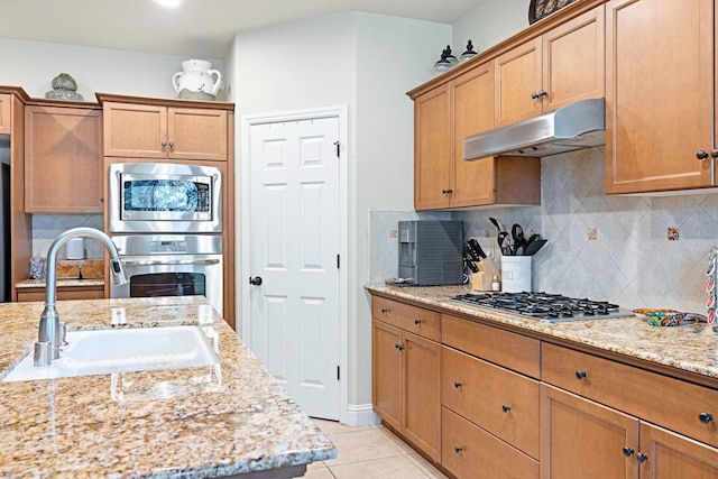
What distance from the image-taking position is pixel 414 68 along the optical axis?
374cm

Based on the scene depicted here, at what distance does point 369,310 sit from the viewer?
11.9ft

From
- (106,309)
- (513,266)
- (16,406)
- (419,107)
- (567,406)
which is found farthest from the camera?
(419,107)

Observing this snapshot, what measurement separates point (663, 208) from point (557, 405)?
94cm

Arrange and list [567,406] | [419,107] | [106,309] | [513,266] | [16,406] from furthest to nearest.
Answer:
[419,107]
[513,266]
[106,309]
[567,406]
[16,406]

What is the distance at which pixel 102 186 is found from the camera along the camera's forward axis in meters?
3.99

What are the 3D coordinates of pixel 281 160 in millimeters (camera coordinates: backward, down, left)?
(-3762, -534, 531)

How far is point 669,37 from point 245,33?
2819 millimetres

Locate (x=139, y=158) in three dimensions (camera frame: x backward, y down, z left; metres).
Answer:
(-3.85, -0.56, 1.53)

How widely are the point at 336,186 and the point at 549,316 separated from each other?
74.2 inches

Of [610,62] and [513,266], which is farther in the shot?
[513,266]

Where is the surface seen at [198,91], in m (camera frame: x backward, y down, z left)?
(-4.09, -1.10, 1.19)

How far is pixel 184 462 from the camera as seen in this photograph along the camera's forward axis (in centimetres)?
79

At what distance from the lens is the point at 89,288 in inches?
151

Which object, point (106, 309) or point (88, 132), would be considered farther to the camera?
point (88, 132)

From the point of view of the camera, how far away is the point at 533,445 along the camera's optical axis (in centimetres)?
206

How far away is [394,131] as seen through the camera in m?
3.70

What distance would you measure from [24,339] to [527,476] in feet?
5.90

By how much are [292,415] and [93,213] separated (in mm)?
3706

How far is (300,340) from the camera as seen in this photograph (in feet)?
12.3

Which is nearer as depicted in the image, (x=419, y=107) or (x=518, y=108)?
(x=518, y=108)

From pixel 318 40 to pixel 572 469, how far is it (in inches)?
117

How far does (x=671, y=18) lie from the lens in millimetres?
1878
